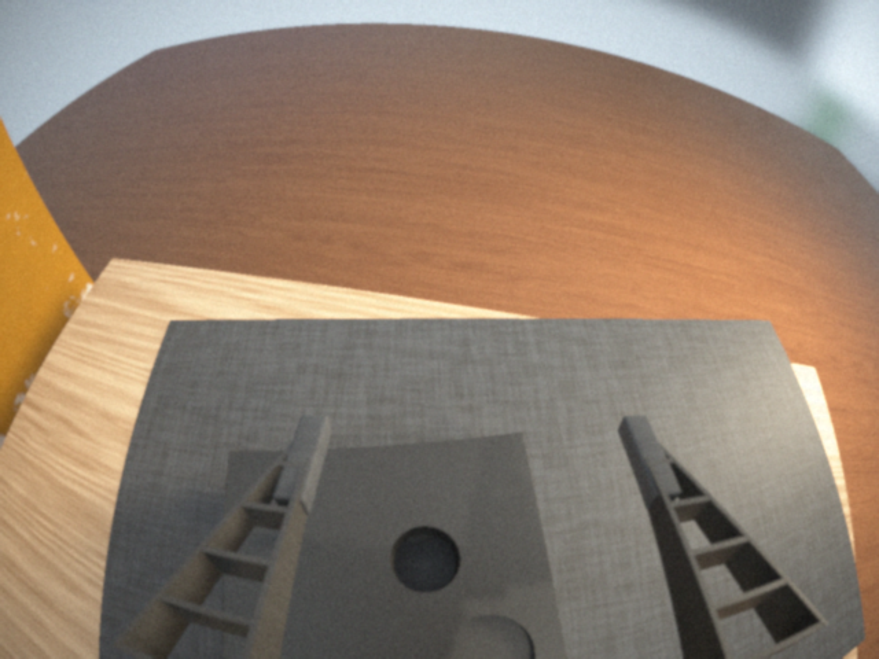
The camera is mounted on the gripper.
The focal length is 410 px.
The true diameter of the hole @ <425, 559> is 3.2 centimetres.
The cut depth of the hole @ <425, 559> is 3.0 centimetres.
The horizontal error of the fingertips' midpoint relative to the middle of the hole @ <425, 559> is 3.8 centimetres.
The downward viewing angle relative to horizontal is 53°.
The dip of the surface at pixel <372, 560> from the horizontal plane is 0°.
